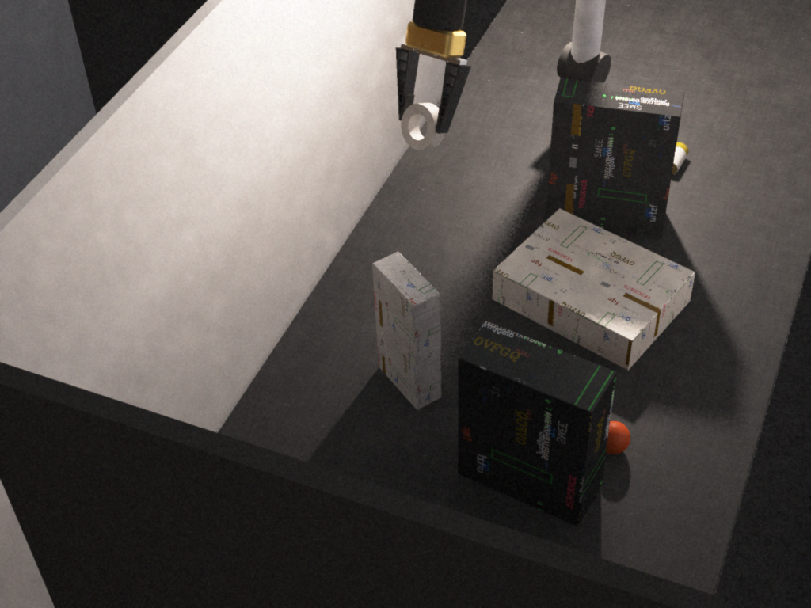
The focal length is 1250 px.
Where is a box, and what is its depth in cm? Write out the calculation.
Position in the image: (533, 421)
Edges: (457, 395), (605, 452)
Span in pixels = √((605 − 457)² + (452 − 395)²) = 159 px
True span ≈ 17.8 cm
Distance from the camera = focal length × true span / span in pixels = 1250 × 17.8 / 159 = 139.9 cm
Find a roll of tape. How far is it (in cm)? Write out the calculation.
Position in the image: (413, 126)
Edges: (416, 104), (426, 148)
Span in pixels = √((426 − 416)² + (148 − 104)²) = 45 px
True span ≈ 5.5 cm
Distance from the camera = focal length × true span / span in pixels = 1250 × 5.5 / 45 = 152.8 cm
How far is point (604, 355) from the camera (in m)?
1.61
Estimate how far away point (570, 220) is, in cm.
172.7
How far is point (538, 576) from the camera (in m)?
0.90
